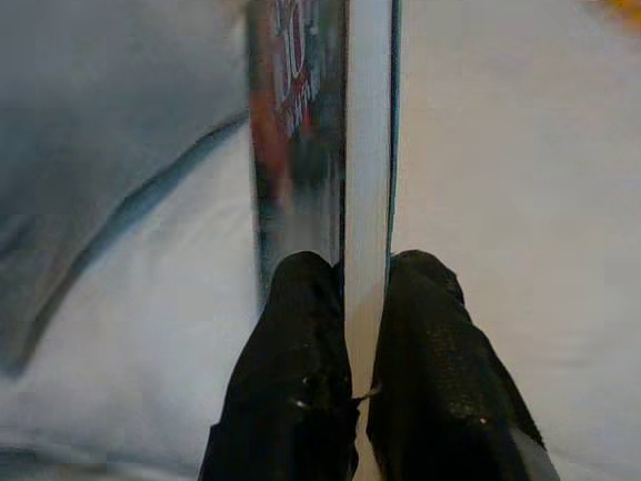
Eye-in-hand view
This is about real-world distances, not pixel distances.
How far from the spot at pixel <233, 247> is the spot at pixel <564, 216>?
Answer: About 29.2 centimeters.
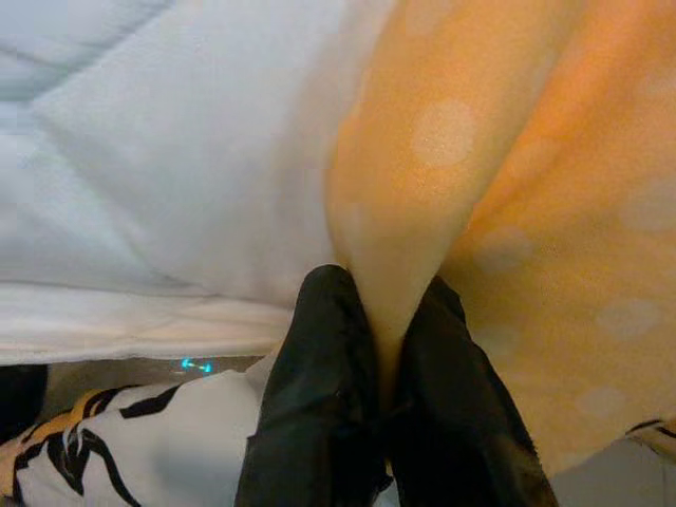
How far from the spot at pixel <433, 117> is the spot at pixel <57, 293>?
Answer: About 13.5 centimeters.
